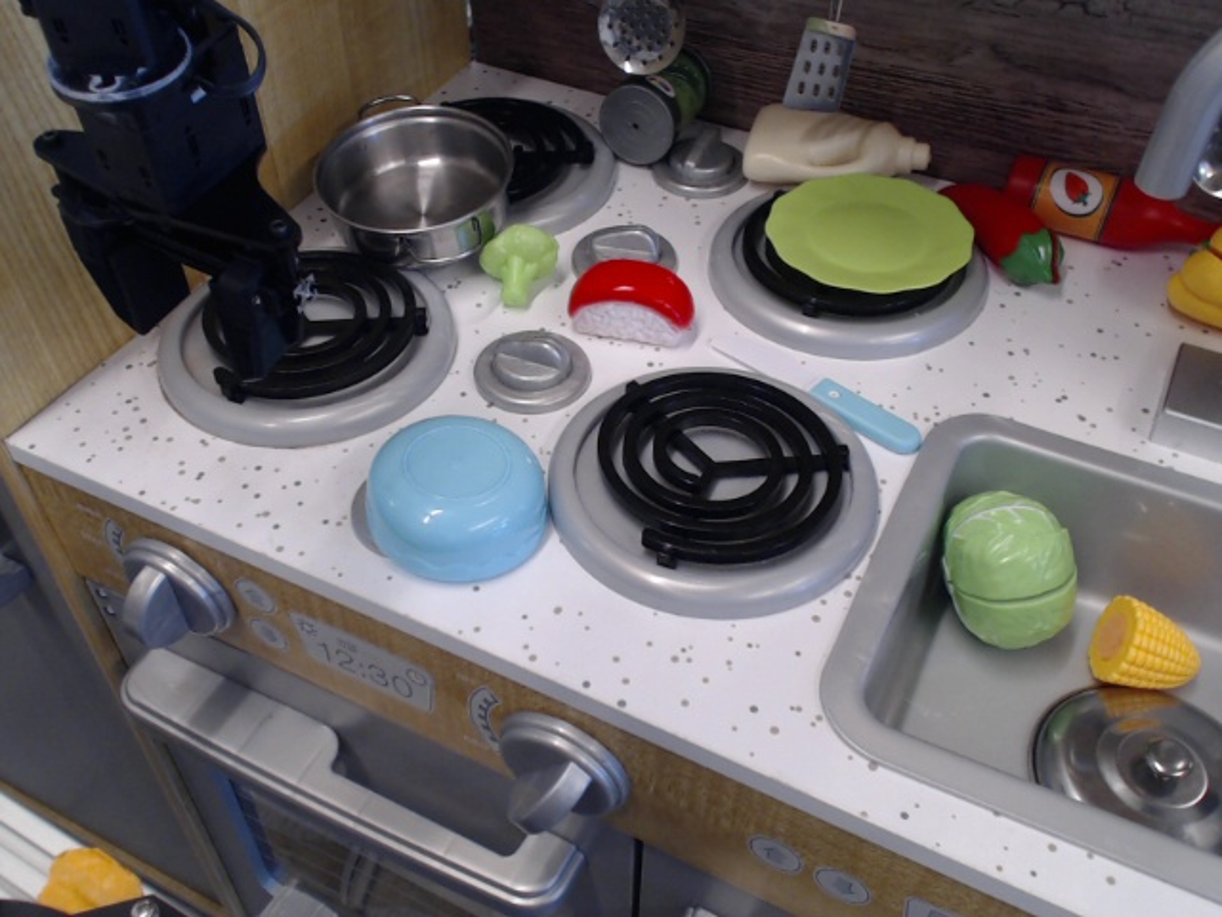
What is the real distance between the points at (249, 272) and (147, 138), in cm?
4.9
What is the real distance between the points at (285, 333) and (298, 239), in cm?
6.1
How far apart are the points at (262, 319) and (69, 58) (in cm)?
9.3
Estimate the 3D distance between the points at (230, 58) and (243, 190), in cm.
3.9
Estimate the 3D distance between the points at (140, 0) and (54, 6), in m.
0.022
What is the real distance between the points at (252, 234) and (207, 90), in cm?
4.3
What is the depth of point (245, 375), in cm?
39.7
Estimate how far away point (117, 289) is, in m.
0.397
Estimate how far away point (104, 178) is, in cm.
35.5
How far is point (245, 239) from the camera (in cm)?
34.9
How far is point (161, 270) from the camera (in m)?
0.413
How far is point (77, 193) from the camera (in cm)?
38.0
